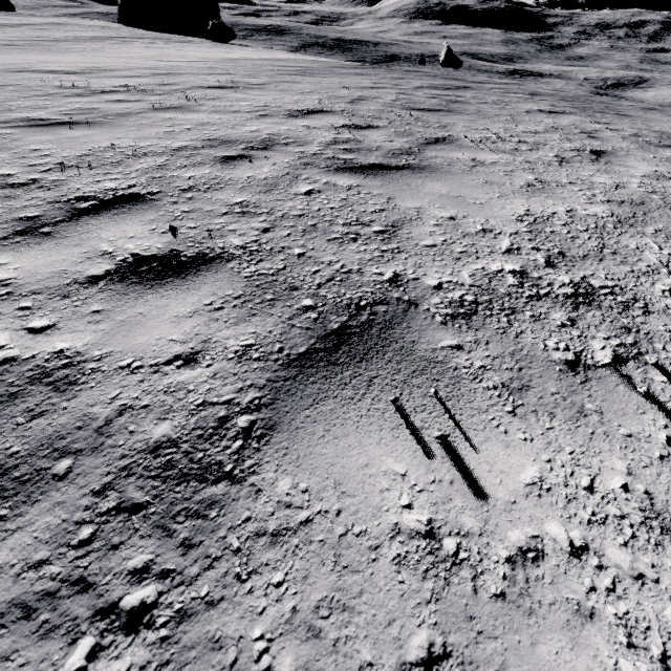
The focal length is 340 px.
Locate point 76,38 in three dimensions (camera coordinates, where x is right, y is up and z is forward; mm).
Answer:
(-16593, 19006, 21453)

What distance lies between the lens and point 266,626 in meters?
0.79

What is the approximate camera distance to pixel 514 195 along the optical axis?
117 inches

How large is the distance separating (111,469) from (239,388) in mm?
464

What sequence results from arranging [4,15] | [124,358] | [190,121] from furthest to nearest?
[4,15]
[190,121]
[124,358]

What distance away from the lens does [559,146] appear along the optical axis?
4738 mm

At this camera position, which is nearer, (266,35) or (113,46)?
(113,46)

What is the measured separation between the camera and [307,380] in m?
1.34

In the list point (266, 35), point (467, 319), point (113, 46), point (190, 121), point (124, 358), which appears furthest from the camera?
point (266, 35)

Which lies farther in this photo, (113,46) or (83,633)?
(113,46)

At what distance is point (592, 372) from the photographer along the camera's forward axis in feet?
4.70

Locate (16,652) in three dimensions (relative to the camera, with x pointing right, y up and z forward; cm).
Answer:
(-70, -70, 74)

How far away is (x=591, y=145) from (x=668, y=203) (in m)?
2.55

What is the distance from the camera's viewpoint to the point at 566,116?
23.4 feet

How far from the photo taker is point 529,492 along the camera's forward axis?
104 centimetres

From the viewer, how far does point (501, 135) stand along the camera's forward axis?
5066mm

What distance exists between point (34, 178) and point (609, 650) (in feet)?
14.0

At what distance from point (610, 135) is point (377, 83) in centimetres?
619

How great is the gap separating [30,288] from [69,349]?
0.58 m

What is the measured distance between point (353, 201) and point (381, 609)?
2.53 meters

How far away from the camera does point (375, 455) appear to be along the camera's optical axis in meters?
1.11

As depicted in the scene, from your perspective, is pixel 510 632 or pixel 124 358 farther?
pixel 124 358

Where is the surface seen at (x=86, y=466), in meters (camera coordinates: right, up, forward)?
(-0.78, -0.41, 1.05)
